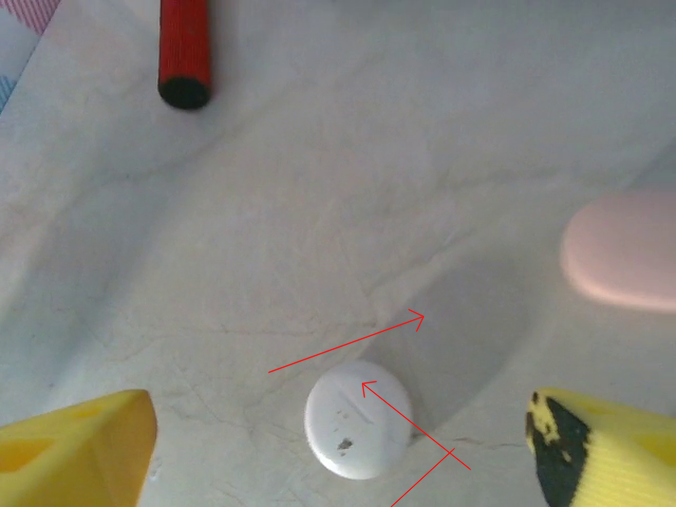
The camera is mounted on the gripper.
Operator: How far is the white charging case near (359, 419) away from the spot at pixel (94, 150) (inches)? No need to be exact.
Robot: 15
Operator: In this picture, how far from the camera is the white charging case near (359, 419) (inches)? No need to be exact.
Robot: 7
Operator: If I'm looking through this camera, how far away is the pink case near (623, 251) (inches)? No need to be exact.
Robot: 6
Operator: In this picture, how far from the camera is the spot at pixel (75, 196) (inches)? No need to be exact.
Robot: 16
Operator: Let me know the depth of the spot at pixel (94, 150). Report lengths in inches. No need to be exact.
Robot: 16
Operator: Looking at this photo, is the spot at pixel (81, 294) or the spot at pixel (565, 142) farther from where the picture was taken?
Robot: spot at pixel (81, 294)
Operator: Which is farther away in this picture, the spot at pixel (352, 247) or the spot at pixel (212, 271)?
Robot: spot at pixel (212, 271)
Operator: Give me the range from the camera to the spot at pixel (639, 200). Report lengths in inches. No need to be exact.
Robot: 6
